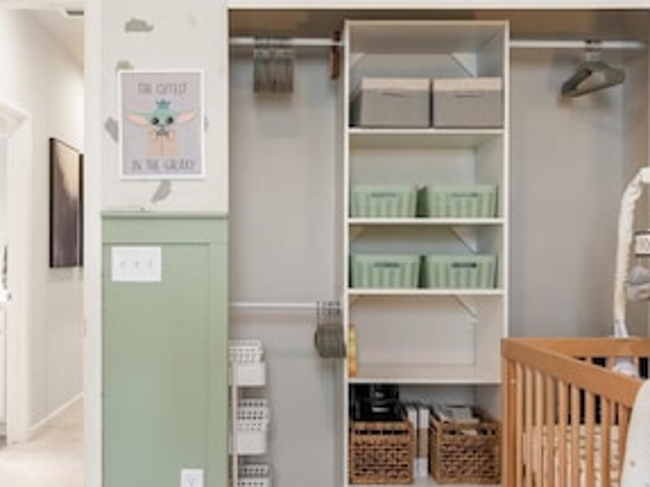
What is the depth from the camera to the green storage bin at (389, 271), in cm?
251.4
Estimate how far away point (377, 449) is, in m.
2.529
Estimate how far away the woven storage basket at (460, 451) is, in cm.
251.2
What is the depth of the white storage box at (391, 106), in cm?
243.9
